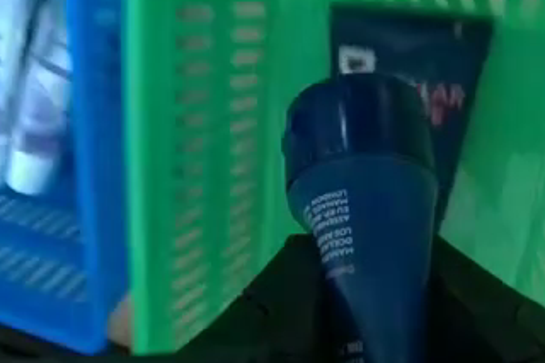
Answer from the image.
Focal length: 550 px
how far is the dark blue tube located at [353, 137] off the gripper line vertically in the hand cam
Up: 27 millimeters.

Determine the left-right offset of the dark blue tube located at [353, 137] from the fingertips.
Left: 4 millimeters.

